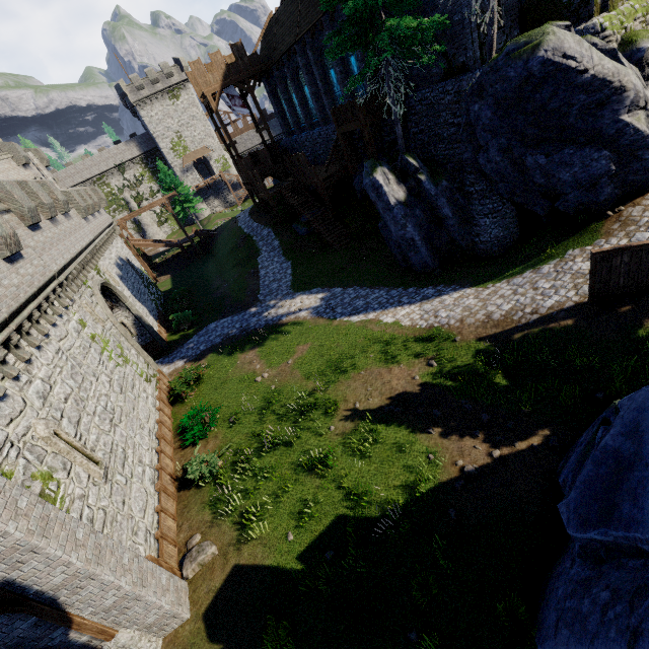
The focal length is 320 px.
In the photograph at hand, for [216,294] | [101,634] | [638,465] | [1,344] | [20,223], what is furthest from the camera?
[216,294]

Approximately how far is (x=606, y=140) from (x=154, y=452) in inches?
826

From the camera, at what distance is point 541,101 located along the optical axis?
11336 millimetres

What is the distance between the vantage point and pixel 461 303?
14766 mm

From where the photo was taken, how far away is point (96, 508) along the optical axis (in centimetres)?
898

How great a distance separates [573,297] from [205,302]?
25.6 meters

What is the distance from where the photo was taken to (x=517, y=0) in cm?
1439

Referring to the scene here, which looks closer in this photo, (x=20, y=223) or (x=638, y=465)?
(x=638, y=465)

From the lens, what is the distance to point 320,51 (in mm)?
23188

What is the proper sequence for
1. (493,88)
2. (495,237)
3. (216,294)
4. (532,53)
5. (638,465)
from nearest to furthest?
(638,465), (532,53), (493,88), (495,237), (216,294)

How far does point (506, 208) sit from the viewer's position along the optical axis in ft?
53.2

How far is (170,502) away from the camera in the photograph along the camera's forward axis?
12219mm

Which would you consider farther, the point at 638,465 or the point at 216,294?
the point at 216,294

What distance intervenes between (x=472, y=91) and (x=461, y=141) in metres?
2.39

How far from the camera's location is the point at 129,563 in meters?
8.17

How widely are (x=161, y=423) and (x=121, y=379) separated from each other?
2.75 m

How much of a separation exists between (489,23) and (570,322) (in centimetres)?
1085

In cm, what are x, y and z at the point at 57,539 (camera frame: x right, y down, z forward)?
(-558, 450, 678)

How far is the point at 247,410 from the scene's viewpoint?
601 inches

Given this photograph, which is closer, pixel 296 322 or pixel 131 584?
pixel 131 584

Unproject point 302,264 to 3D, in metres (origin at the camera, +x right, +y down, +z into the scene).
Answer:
(-1.74, -4.82, 25.91)

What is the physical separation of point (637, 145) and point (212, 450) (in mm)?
19813

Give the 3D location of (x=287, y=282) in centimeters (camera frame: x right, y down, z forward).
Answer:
(-282, -321, 2475)
